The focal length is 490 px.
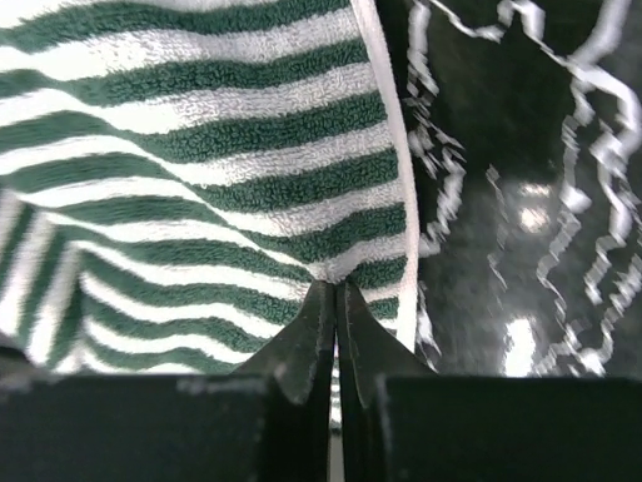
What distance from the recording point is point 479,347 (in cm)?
19.8

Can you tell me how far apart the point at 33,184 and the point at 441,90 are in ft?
0.52

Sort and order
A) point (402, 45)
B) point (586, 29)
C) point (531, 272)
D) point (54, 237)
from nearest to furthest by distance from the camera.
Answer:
point (586, 29)
point (402, 45)
point (531, 272)
point (54, 237)

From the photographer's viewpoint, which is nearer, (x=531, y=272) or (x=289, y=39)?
(x=289, y=39)

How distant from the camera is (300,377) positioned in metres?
0.08

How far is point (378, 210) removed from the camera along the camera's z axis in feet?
0.54

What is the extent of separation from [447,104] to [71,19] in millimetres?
115

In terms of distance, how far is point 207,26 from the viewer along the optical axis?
0.14m

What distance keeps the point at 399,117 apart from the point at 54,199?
0.14 metres

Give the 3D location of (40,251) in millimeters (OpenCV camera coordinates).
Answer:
(-120, 4, 213)

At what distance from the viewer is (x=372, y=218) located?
165 mm

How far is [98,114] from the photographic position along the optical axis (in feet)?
0.53

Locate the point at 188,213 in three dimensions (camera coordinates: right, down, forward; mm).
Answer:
(-49, -10, 184)

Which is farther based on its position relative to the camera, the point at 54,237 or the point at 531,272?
the point at 54,237

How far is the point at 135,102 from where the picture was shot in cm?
14.8

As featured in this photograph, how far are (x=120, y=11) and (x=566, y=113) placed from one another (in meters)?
0.13

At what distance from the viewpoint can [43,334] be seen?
0.22 metres

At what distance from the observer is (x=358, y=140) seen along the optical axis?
156 mm

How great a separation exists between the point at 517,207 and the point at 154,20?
12.8 centimetres

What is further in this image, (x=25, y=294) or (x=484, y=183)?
(x=25, y=294)

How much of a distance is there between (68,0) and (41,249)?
0.368 ft

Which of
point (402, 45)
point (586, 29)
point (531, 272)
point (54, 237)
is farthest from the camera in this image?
point (54, 237)

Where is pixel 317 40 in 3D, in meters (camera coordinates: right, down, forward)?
(-0.001, -0.060, 0.146)
